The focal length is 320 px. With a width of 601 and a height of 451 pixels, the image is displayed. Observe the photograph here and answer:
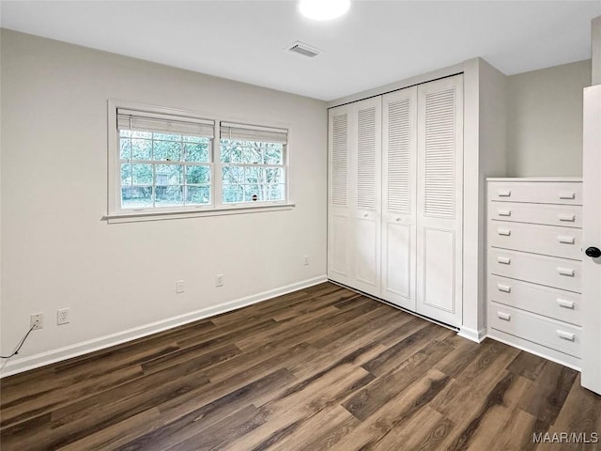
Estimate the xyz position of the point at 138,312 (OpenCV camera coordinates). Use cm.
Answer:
(-149, 80, 293)

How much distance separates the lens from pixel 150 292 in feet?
9.80

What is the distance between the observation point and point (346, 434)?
179 centimetres

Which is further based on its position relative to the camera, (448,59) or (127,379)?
(448,59)

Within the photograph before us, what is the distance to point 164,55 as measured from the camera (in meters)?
2.73

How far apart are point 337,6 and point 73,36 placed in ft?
6.42

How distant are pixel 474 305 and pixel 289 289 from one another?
6.88 ft

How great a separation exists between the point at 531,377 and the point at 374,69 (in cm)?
286

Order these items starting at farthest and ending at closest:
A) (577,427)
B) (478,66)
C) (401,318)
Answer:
1. (401,318)
2. (478,66)
3. (577,427)

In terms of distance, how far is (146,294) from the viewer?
2.97 m

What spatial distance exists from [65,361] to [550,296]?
3907 millimetres

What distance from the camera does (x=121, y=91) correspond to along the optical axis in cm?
272

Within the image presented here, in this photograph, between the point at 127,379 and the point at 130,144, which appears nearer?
the point at 127,379

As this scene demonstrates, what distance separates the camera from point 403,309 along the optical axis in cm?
354

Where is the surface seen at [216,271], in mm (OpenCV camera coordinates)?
(-903, 489, 3414)

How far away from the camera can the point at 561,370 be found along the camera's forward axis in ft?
7.83

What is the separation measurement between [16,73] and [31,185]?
0.80 meters

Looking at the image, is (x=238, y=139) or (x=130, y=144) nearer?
(x=130, y=144)

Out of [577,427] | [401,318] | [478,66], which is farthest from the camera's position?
[401,318]

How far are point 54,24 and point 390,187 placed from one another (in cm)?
319

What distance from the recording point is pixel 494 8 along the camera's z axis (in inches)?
78.4

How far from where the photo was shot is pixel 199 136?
10.6ft

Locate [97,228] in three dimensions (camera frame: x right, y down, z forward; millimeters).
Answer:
(-1711, 28, 2674)
